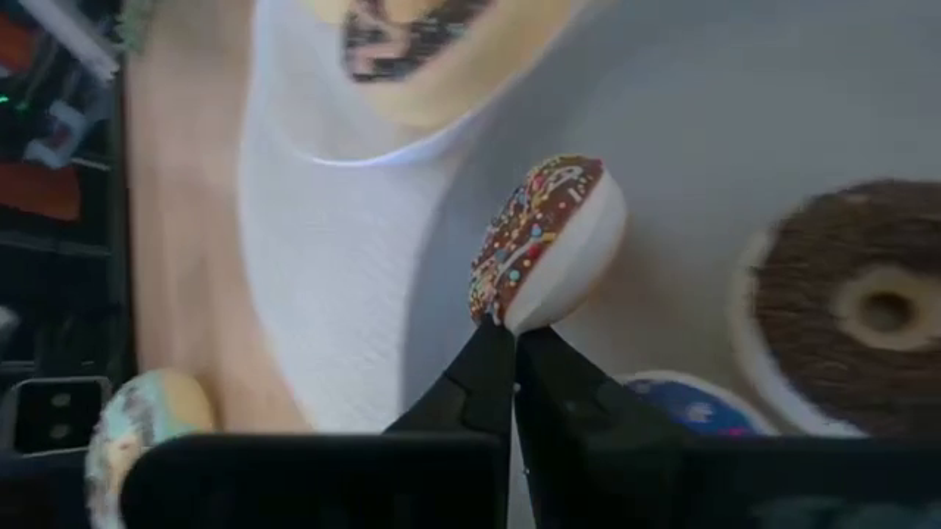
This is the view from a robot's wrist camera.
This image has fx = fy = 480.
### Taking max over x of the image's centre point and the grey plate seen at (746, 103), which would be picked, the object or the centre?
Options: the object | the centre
the object

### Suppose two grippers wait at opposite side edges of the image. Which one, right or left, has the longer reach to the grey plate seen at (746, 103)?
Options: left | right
left

